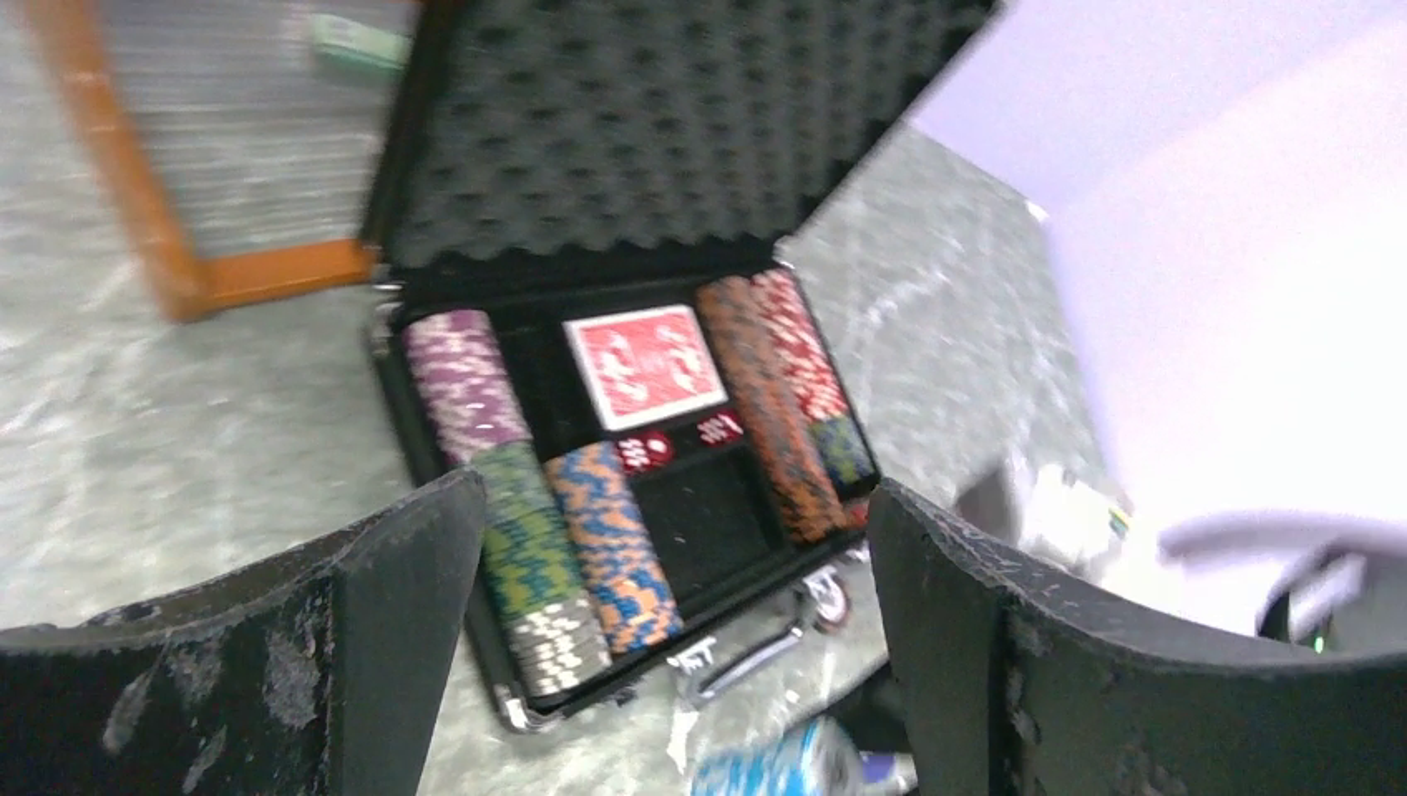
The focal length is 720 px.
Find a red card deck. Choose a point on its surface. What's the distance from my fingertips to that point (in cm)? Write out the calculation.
Where the fingertips would meet: pixel (672, 486), depth: about 14.9 cm
Red card deck: pixel (647, 365), depth: about 42.0 cm
Forward = object depth - fingertip depth = 42.0 - 14.9 = 27.1 cm
Right of the fingertips: about -2.5 cm
Down from the fingertips: about -3.9 cm
Distance = sqrt(forward^2 + right^2 + down^2) = sqrt(27.1^2 + (-2.5)^2 + (-3.9)^2) = 27.5 cm
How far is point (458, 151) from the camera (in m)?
0.290
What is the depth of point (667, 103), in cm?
32.9
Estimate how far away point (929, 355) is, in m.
0.657
